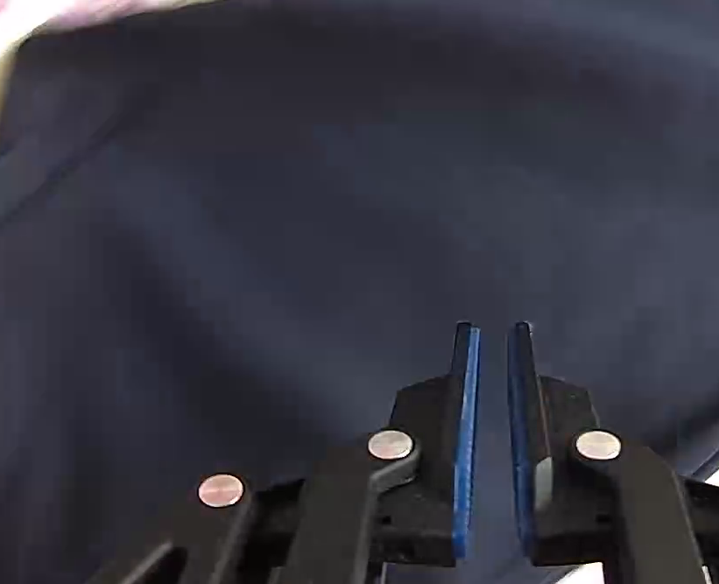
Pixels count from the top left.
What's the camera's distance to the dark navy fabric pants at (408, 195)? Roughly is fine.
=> approximately 7 in
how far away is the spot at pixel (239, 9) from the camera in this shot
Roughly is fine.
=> approximately 7 in
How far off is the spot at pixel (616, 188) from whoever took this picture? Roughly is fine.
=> approximately 7 in
